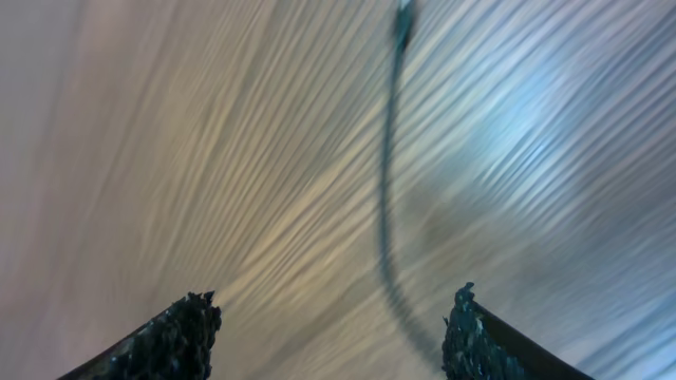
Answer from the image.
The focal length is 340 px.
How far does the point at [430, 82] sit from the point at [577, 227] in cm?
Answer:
10.5
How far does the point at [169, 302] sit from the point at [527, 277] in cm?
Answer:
33.6
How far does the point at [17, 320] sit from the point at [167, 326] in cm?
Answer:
83.7
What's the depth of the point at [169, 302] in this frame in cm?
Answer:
35.8
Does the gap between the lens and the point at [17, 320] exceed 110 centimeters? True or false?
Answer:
false
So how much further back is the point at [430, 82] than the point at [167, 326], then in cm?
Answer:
12.2
